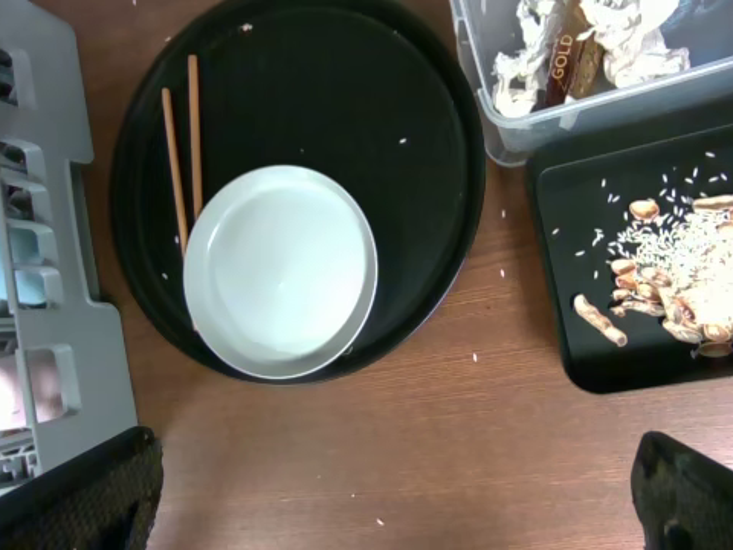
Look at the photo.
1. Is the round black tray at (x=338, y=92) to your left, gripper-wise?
Yes
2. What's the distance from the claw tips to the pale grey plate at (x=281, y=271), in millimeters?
Approx. 372 millimeters
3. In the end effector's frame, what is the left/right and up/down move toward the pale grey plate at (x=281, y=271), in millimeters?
105 millimeters left, then 114 millimeters down
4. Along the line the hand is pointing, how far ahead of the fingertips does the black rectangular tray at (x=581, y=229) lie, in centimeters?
Approx. 30.4 centimeters
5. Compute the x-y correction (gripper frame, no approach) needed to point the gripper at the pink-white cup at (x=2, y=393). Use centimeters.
32.1 centimeters left, then 18.3 centimeters down
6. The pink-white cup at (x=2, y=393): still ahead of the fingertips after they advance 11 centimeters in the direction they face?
Yes
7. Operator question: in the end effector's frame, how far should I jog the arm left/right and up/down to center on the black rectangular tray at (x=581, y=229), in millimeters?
147 millimeters right, then 61 millimeters down
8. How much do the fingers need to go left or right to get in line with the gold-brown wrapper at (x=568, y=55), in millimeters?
130 millimeters right
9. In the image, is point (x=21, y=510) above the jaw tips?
No
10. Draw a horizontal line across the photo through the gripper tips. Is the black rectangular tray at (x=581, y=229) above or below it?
Above
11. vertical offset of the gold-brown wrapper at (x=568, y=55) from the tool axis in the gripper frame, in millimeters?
66 millimeters up
